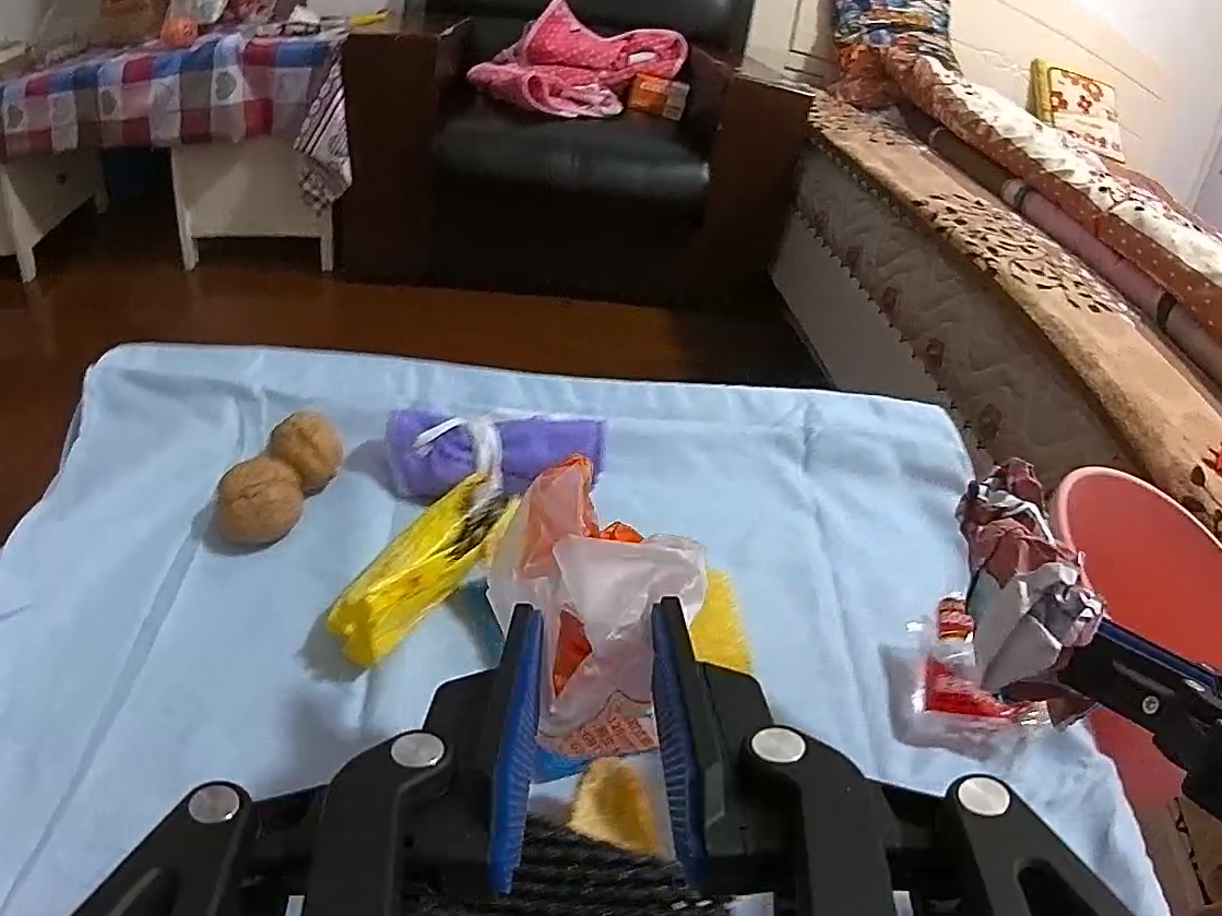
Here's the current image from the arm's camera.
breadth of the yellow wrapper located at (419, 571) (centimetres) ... 3.1
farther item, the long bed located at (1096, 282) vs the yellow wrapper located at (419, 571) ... long bed
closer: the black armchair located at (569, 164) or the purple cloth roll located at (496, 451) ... purple cloth roll
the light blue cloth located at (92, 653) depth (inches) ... 8.0
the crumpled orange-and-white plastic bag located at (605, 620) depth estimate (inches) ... 5.2
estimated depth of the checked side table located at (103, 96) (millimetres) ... 970
